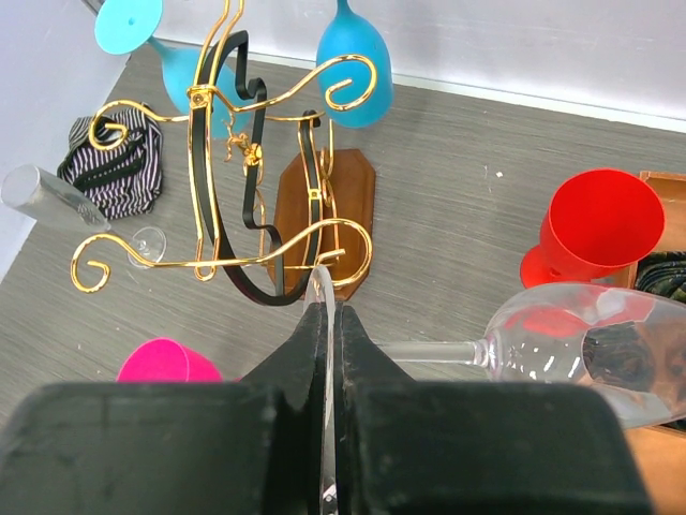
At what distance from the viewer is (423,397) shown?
0.034 meters

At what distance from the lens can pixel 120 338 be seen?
61.1cm

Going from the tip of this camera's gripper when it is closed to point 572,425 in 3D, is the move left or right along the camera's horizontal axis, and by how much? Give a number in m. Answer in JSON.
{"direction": "right", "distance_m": 0.021}

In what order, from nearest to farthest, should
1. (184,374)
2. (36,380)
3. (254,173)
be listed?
(254,173) < (184,374) < (36,380)

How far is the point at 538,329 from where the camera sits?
17.7 cm

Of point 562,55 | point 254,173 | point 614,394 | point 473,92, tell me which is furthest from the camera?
point 473,92

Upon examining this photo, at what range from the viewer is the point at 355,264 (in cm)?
53.6

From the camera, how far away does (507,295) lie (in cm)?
49.0

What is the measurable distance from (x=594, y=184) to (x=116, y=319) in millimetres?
627

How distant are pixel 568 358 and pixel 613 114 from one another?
0.484 metres

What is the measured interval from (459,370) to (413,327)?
2.82 inches

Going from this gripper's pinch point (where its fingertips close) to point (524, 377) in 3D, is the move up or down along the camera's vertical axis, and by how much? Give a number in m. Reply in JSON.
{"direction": "down", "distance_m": 0.030}

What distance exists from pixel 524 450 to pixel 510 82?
624 mm

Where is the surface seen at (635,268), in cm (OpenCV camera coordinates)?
(29.9, 0.6, 41.9)

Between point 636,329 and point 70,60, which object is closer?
point 636,329

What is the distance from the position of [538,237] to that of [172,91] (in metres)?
0.452

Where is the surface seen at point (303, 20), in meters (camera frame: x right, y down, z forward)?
(-0.049, -0.352, 0.609)

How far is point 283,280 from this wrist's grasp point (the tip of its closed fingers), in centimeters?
29.0

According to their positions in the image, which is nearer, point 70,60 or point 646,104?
point 646,104

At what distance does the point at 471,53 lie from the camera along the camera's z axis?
54.2cm

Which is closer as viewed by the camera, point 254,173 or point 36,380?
point 254,173

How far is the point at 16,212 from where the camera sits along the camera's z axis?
2.398 feet

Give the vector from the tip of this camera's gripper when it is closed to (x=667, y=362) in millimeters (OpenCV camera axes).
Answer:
(142, 24, 27)

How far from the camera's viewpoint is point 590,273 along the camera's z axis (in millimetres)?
344

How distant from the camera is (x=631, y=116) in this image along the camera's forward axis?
1.681 feet

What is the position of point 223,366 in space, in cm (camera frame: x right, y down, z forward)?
(-15.0, 13.7, 55.6)

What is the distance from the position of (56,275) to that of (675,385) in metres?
0.785
